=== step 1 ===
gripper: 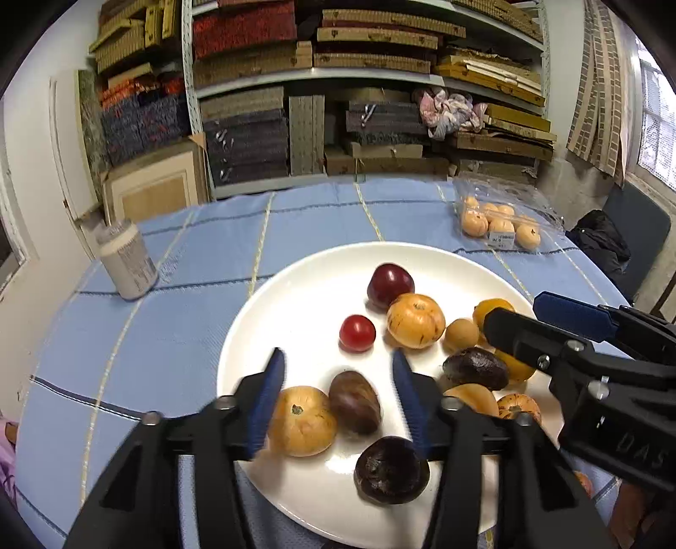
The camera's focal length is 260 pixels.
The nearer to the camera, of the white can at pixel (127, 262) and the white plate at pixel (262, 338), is the white plate.
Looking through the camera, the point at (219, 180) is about 43.5 in away.
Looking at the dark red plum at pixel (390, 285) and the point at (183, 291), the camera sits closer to the dark red plum at pixel (390, 285).
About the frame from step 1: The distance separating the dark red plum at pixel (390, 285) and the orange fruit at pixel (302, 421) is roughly 5.0 in.
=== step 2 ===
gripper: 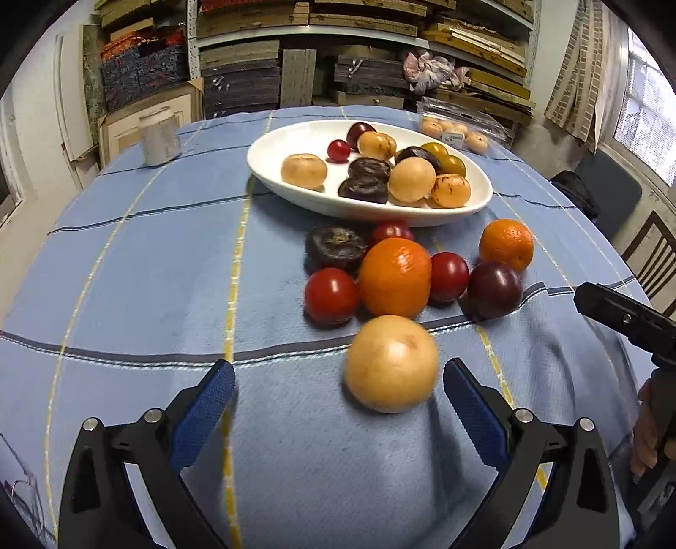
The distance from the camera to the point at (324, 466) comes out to 3.9 in.
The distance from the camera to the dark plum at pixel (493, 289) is 5.5 in.
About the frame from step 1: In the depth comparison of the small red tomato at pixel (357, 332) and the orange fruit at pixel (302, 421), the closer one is the orange fruit.
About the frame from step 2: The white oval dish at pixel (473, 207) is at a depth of 7.0 in.
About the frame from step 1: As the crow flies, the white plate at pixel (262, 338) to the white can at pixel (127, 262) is 8.1 in.
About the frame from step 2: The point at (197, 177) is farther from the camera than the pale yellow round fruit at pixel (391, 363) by 6.5 in.
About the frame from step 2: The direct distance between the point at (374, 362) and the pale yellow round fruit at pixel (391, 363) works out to 0.3 in.
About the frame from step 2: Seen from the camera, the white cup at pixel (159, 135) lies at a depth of 10.6 in.
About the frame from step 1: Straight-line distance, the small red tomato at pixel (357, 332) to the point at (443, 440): 5.0 in.
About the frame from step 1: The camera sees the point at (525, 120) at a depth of 35.9 in.
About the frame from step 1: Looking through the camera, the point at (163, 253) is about 13.2 in away.
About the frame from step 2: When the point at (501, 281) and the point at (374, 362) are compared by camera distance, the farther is the point at (501, 281).
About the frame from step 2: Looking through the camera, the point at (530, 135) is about 44.8 in away.
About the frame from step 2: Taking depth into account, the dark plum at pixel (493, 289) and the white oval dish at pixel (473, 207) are 3.0 in apart.
